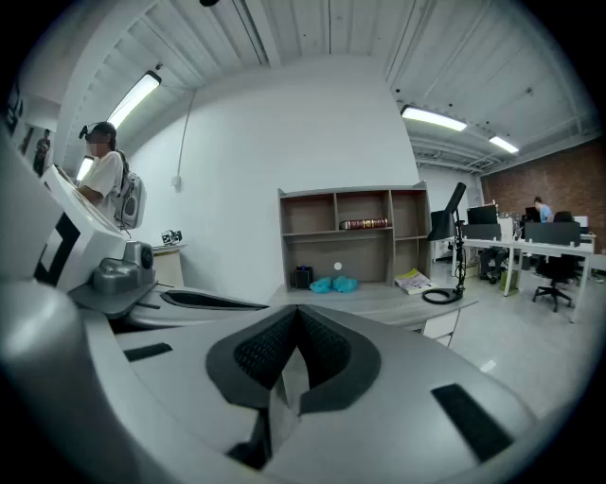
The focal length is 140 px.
Give the 3D distance separating pixel column 342, row 211 and pixel column 180, row 166. (in centimetres) Round it. Answer in JSON. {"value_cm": 152}
At what distance from the camera does pixel column 187, row 243 appear? (in centimetres) Round it. Answer in JSON. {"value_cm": 103}
Pixel column 227, row 230 — depth? (in centimetres) Round it. Answer in JSON. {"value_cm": 97}
How far away from the viewer does pixel column 259, row 122 sit? (in centimetres) Round it. Answer in JSON. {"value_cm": 92}
Estimate the true distance between pixel column 227, row 230 and pixel column 259, row 122. (in centimetres) Round it. Answer in JSON. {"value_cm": 88}
How do pixel column 180, row 166 and pixel column 310, row 209 compare, which is closer to the camera? Answer in JSON. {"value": "pixel column 310, row 209"}
